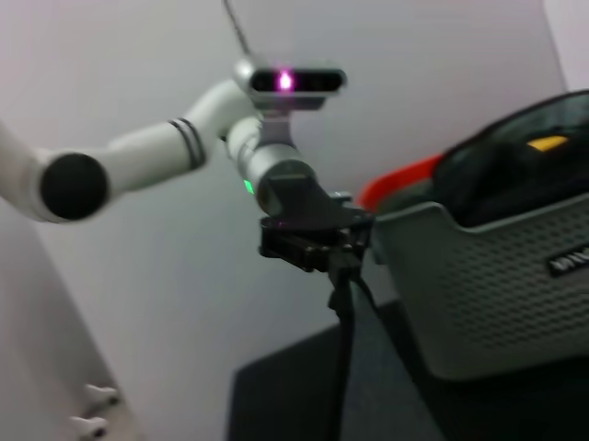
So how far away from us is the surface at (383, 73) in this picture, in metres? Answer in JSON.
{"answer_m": 0.79}
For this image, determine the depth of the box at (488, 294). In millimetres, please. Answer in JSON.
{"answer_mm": 517}
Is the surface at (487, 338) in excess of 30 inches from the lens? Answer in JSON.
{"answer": false}
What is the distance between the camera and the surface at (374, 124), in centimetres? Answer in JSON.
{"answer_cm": 80}
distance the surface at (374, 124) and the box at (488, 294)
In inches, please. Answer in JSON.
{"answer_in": 14}
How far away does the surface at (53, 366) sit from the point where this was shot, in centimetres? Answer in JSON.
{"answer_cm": 252}
